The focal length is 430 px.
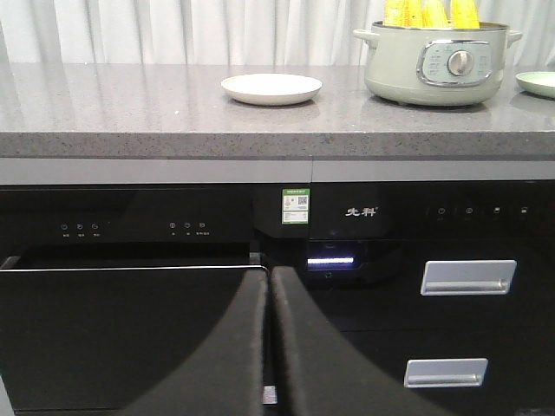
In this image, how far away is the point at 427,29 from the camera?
0.693m

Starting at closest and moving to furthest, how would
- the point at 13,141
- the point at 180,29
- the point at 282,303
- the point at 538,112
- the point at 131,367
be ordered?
the point at 282,303 < the point at 13,141 < the point at 538,112 < the point at 131,367 < the point at 180,29

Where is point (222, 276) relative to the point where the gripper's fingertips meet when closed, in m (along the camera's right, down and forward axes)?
(-0.076, 0.113, 0.600)

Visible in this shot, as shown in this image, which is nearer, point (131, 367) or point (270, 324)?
point (270, 324)

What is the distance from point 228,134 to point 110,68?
639 millimetres

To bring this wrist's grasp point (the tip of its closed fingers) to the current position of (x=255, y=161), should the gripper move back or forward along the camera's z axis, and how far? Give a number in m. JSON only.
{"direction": "forward", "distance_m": 0.528}

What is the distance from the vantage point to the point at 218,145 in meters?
0.625

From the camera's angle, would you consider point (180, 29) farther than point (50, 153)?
Yes

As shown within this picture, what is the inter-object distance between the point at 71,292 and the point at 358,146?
1.735 ft

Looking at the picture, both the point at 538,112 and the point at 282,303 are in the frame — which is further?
the point at 538,112

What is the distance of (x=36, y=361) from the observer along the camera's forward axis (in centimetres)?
80.4

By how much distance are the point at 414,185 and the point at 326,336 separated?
640 millimetres

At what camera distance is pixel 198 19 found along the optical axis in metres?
1.137

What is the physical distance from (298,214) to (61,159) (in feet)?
1.225

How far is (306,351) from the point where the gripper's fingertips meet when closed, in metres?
0.046

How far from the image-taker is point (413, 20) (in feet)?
2.702

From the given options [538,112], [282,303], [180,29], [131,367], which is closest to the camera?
[282,303]

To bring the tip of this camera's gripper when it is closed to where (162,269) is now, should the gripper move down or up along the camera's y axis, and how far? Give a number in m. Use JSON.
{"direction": "down", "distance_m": 0.103}

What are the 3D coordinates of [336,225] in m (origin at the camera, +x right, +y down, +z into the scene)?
(0.115, 0.058, 0.712)

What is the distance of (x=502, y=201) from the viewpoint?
2.343 feet

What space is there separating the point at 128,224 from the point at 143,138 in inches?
6.22

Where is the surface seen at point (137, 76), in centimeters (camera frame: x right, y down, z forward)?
(-30.9, -27.1, 102.2)

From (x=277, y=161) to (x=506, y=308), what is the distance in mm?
509

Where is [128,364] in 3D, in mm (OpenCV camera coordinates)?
(-262, 328, 817)

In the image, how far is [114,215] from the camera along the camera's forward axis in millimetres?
702

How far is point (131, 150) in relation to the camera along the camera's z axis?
2.106 feet

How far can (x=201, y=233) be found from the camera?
0.709 m
